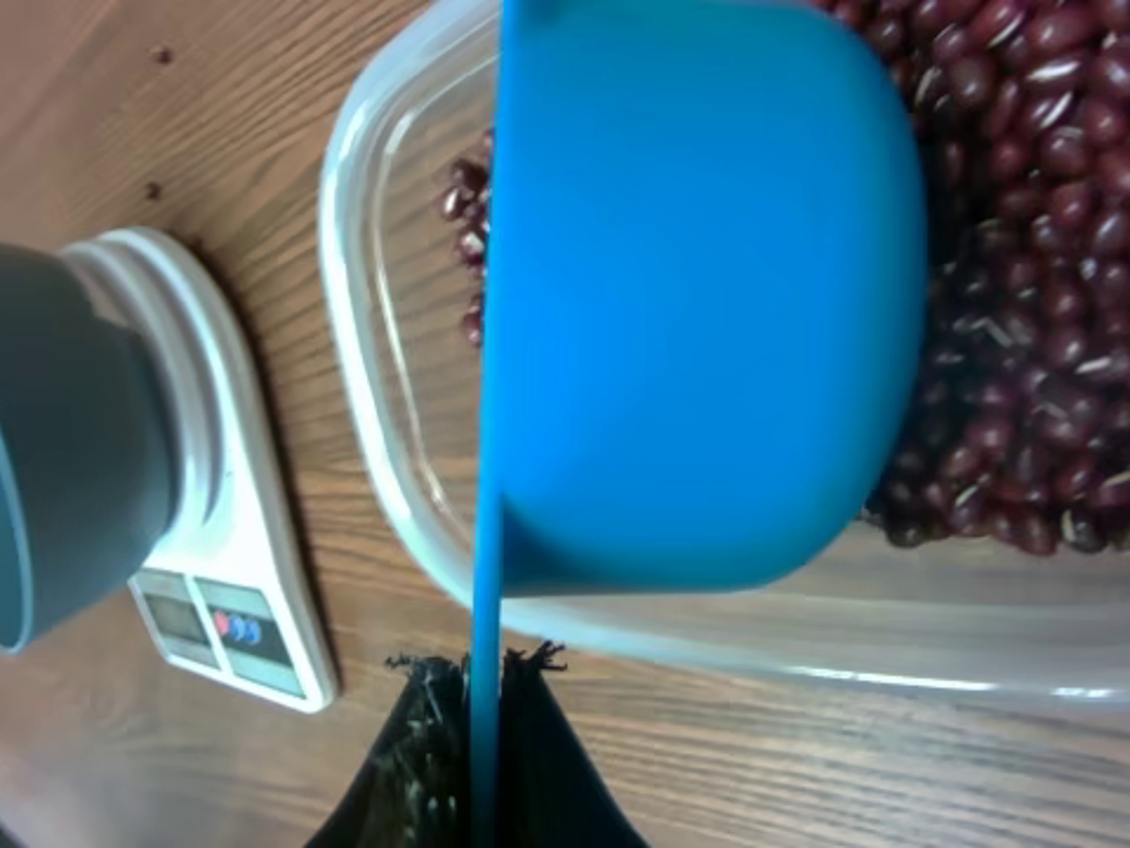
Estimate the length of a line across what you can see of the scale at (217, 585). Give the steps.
Physical size ≈ 21.7 cm
Edges: (127, 229), (249, 694)
Apparent size = √((249 - 127)² + (694 - 229)²) = 481 px
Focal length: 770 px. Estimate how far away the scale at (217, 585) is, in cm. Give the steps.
Depth = focal length × physical size / apparent size = 770 × 21.7 / 481 = 34.7 cm
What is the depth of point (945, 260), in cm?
11.9
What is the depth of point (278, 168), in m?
0.281
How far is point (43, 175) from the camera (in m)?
0.419
